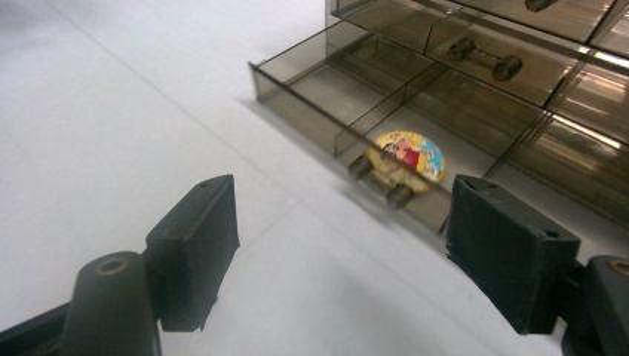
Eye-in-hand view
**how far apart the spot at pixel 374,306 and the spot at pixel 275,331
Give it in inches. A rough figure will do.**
approximately 2 inches

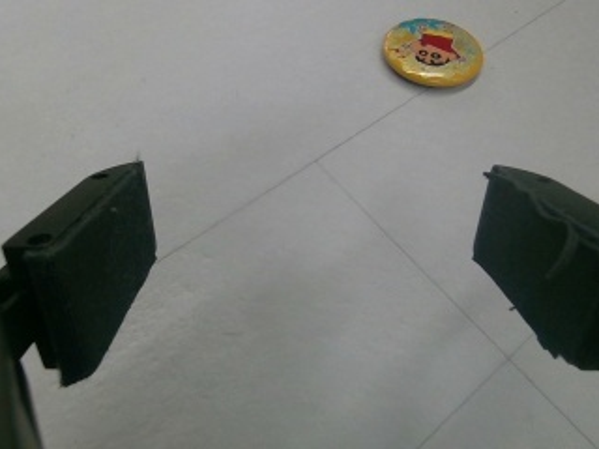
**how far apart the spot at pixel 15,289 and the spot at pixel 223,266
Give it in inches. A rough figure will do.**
approximately 3 inches

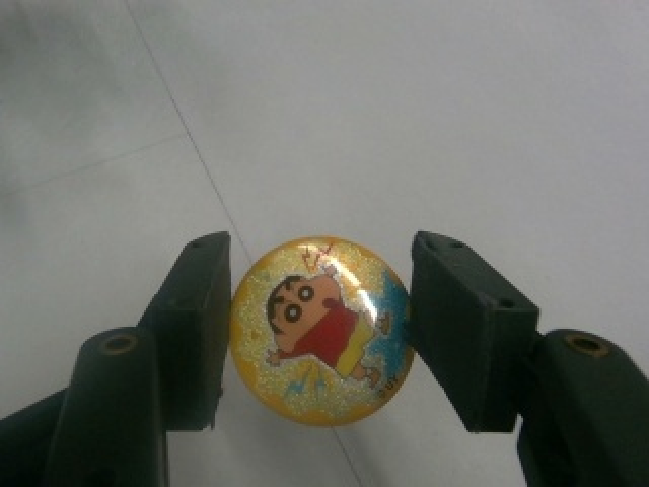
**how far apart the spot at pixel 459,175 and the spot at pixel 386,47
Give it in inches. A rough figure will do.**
approximately 3 inches

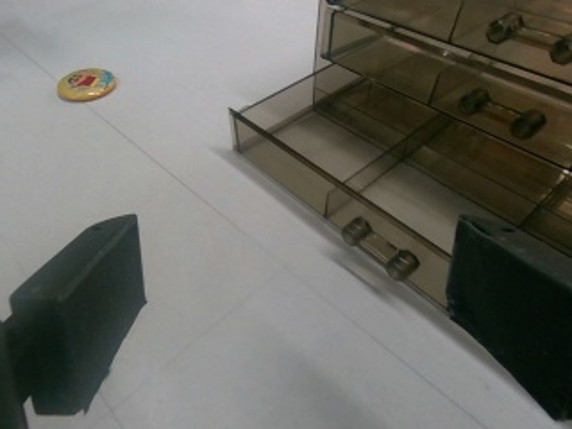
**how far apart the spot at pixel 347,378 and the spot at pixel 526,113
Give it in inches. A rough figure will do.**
approximately 5 inches

